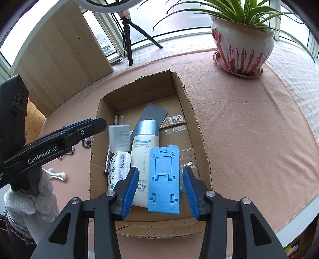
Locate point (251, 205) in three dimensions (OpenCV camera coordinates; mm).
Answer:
(61, 45, 56)

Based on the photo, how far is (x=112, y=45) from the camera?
16.19 inches

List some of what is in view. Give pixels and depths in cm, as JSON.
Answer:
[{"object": "bottle", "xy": [144, 143], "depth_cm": 18.9}, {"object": "box", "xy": [140, 79], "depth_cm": 21.9}, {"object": "blue plastic phone stand", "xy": [163, 179], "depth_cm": 10.7}]

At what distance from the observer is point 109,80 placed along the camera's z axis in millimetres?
372

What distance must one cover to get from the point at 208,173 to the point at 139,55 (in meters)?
0.487

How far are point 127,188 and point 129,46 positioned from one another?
0.441 metres

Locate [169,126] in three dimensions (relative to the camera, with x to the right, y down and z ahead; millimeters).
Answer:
(17, -22, 228)

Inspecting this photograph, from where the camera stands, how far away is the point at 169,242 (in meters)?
0.148

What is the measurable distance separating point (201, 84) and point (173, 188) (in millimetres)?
242

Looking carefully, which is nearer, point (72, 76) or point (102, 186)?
point (102, 186)

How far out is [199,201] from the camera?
0.070 metres

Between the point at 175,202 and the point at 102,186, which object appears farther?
the point at 102,186

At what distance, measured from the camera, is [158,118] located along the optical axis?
23.5 cm

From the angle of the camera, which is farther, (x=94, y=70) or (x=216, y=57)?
(x=94, y=70)

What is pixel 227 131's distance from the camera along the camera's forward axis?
0.643 ft

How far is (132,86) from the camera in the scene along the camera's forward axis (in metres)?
0.230

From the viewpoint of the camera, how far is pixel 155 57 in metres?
0.364

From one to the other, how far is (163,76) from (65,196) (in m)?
0.393
